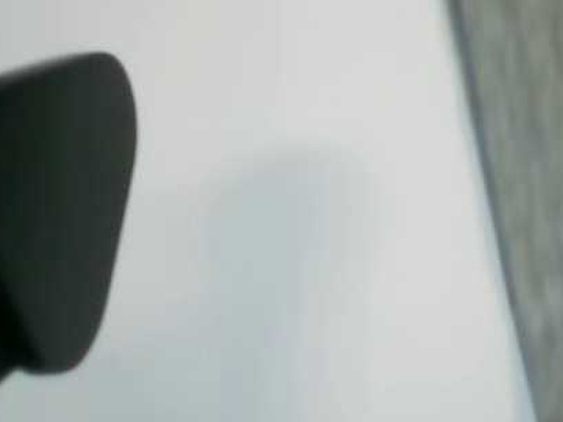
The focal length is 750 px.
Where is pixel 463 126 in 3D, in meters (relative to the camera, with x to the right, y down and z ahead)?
(0.047, -0.022, 0.187)

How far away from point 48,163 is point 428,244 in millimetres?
123

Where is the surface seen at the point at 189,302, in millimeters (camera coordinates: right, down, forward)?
(-25, 26, 225)

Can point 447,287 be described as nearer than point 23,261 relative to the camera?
No

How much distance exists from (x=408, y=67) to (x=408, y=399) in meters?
0.087

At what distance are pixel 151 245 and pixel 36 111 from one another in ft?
0.478

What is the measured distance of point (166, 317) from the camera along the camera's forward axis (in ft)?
0.751

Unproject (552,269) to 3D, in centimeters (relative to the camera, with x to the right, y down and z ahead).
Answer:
(6.8, 1.5, 18.1)

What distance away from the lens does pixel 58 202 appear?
9.1 centimetres

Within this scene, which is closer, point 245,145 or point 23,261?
point 23,261

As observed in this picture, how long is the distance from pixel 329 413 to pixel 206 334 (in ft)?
0.138

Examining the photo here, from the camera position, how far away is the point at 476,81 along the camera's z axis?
0.611ft

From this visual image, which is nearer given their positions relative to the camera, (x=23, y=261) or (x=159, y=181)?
(x=23, y=261)

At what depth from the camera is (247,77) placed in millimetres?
213

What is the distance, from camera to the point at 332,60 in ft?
0.660

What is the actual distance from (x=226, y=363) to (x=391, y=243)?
6.0cm

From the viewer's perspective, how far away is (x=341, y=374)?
0.206 m

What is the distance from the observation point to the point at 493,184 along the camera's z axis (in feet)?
0.610

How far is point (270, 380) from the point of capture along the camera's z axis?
0.707 ft

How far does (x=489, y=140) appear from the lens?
7.32 inches

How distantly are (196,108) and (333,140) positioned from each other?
0.143 ft
